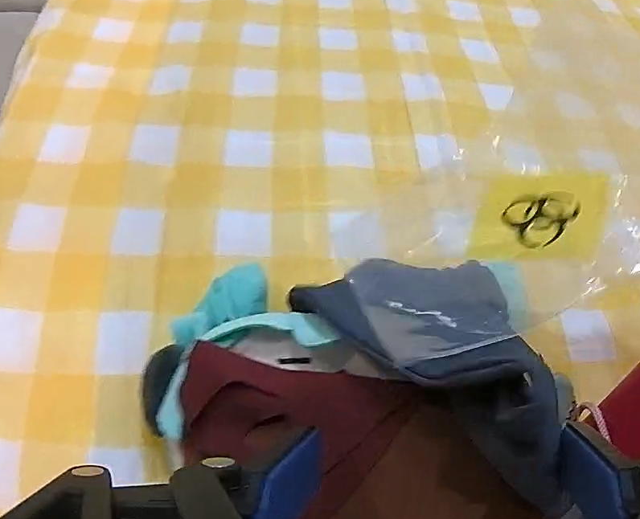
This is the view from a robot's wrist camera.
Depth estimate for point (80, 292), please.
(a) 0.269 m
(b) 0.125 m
a
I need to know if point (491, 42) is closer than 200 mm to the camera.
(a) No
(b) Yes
a
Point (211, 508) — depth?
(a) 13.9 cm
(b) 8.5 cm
b
